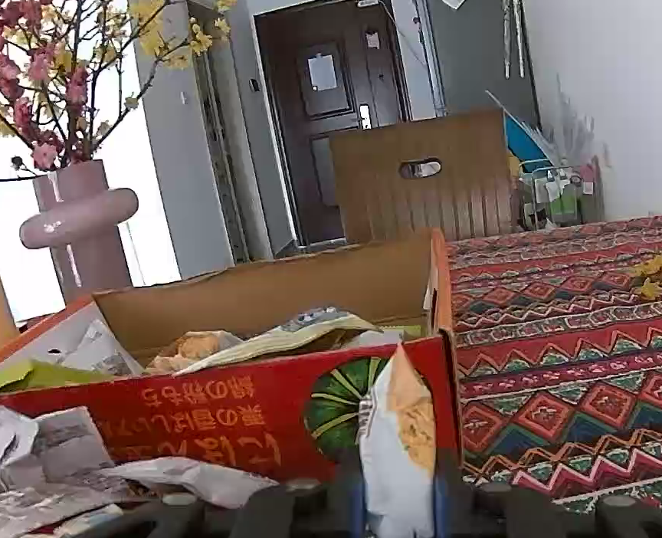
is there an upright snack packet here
Yes.
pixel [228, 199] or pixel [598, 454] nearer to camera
Pixel [598, 454].
